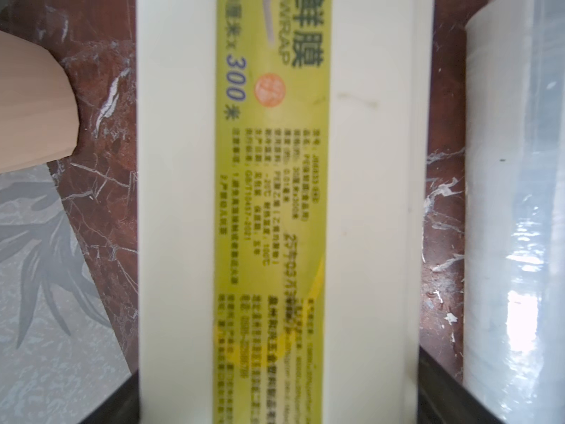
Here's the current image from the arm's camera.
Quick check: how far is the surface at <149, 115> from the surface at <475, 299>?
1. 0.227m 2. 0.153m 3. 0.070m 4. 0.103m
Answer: 1.
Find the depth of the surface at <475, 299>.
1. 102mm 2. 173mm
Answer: 2.
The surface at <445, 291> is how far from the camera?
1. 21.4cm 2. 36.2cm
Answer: 1.
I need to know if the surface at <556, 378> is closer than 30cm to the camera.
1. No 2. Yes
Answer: 2.
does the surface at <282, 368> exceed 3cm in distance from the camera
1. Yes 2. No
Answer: 1.
